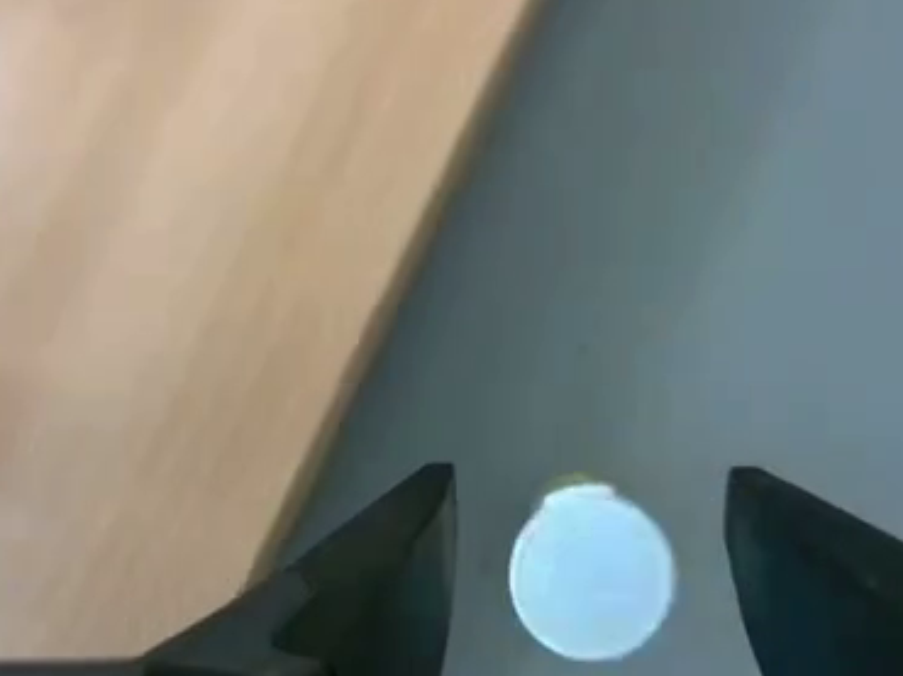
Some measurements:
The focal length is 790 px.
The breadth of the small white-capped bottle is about 1.0 in.
